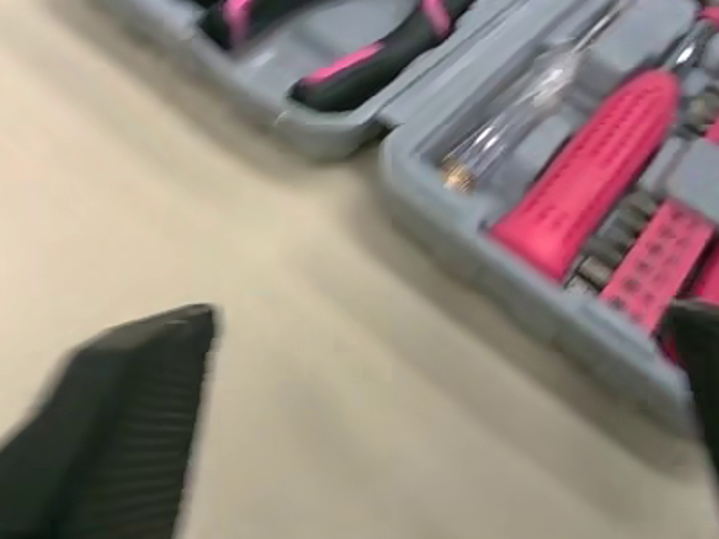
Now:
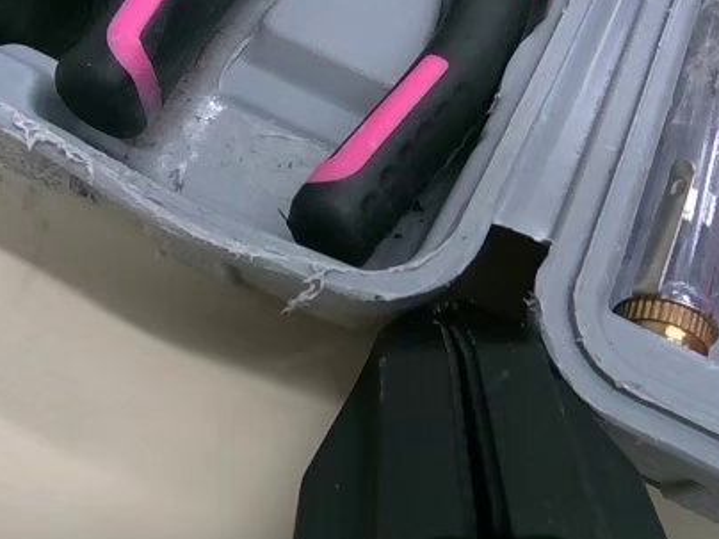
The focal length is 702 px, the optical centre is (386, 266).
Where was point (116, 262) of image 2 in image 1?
[206, 111]
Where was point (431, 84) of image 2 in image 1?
[372, 53]
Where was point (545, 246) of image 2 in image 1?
[397, 125]
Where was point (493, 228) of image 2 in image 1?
[377, 113]
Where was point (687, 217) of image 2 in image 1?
[481, 140]
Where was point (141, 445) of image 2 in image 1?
[196, 188]
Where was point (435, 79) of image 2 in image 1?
[375, 52]
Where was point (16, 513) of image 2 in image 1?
[133, 198]
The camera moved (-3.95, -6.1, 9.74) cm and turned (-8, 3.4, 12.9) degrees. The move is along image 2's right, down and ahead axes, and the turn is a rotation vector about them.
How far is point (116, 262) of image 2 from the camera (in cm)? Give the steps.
Same point in image 1: (206, 111)
Lens distortion: small
With the camera's turn undone = (206, 111) rotated by (8, -3.4, -12.9) degrees = (110, 53)
Disparity in y = 53 - 262 = -209 px
Pixels from centre = 53 - 266 = -213 px
Depth = (focal length * move down - pixels from centre * move ahead) / disparity = (702 * (-6.1) - (-213) * 9.74) / (-209) = (-4282.2 - (-2074.62)) / (-209) = -2207.58 / (-209) = 10.6 cm
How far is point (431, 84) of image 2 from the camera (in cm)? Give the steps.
Same point in image 1: (372, 53)
Lens distortion: small
With the camera's turn undone = (372, 53) rotated by (8, -3.4, -12.9) degrees = (267, -46)
Disparity in x = 267 - 431 = -164 px
Pixels from centre = 267 - 386 = -119 px
Depth = (focal length * move right - pixels from centre * move ahead) / disparity = (702 * (-3.95) - (-119) * 9.74) / (-164) = (-2772.9 - (-1159.06)) / (-164) = -1613.84 / (-164) = 9.8 cm
